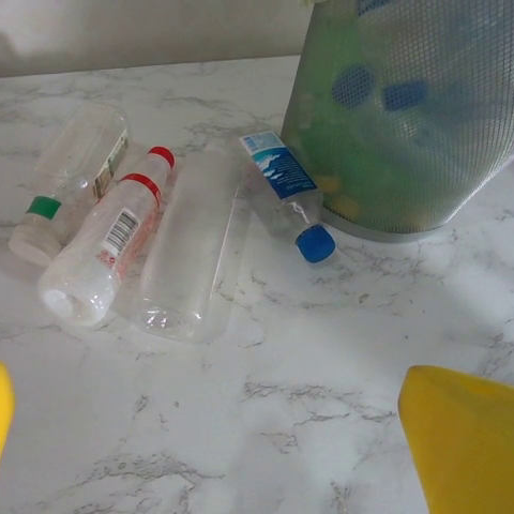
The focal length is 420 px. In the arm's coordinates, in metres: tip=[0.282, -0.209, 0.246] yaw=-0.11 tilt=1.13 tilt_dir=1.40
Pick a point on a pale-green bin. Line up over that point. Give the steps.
Pale-green bin: at (418, 107)
Spot straight below the gripper: (157, 492)
Offset right in the image ≈ 0.170 m
Offset up in the image ≈ 0.245 m
Image right, in the arm's axes = (cos(yaw), sin(yaw)) = (cos(-0.11), sin(-0.11)) = (0.994, -0.110)
Image up, in the arm's axes = (-sin(yaw), cos(yaw)) = (0.110, 0.994)
Move = offset right × image right + offset up × image up = 0.170 × (0.994, -0.110) + 0.245 × (0.110, 0.994) = (0.196, 0.225) m
Goal = tip + move = (0.282, -0.209) + (0.196, 0.225) = (0.478, 0.016) m
Distance to move = √(0.196² + 0.225²) = 0.298 m
Lined up before the move (within 0.02 m)? 0.298 ≥ 0.02, so no
